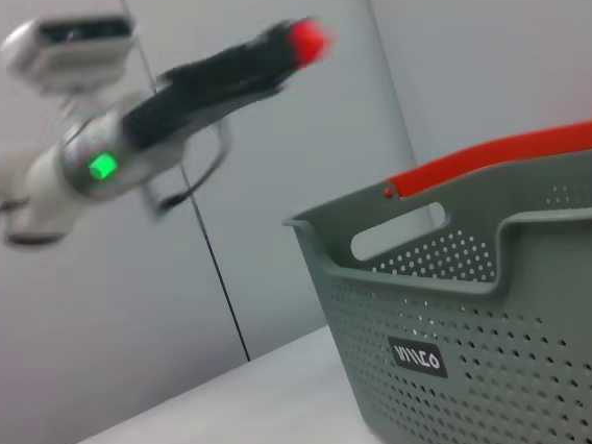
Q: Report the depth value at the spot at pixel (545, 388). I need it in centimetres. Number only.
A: 30.0
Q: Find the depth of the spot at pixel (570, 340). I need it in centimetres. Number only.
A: 27.8
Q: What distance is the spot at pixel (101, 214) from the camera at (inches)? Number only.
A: 33.3
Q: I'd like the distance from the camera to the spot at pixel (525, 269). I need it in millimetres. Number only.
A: 281
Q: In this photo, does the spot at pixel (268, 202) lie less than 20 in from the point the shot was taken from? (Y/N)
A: N
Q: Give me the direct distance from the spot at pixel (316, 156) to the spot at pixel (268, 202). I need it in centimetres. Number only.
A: 9.6
